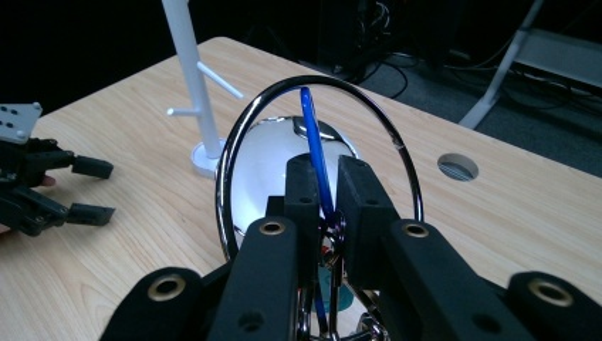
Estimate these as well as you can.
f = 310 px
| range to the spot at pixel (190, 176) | 38.6 centimetres |
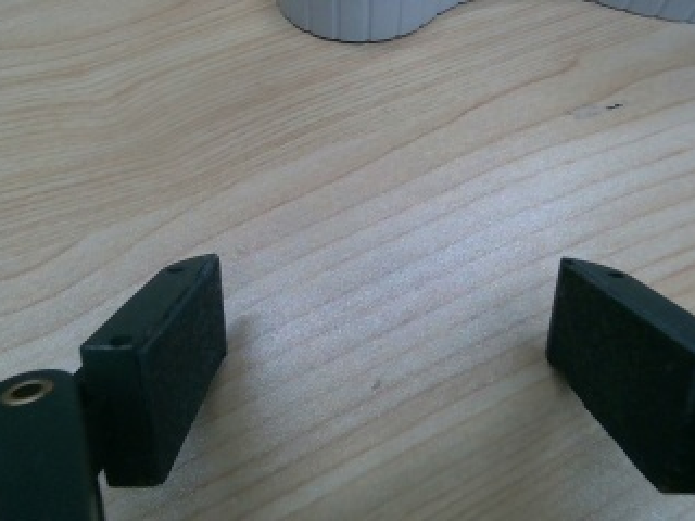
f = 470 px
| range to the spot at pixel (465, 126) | 17.9 centimetres |
